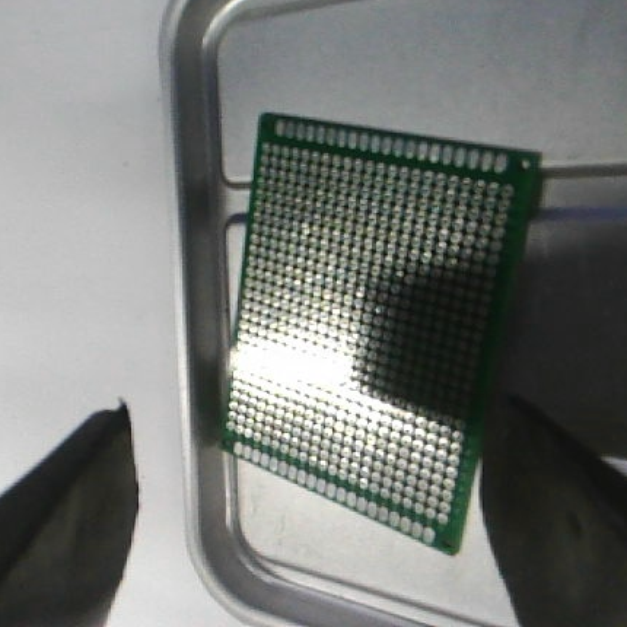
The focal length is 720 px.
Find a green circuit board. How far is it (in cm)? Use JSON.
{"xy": [387, 234], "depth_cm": 14.3}
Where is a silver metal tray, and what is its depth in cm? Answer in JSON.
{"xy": [604, 50], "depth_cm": 11.9}
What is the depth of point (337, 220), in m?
0.149
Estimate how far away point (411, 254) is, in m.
0.140
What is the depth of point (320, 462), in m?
0.157
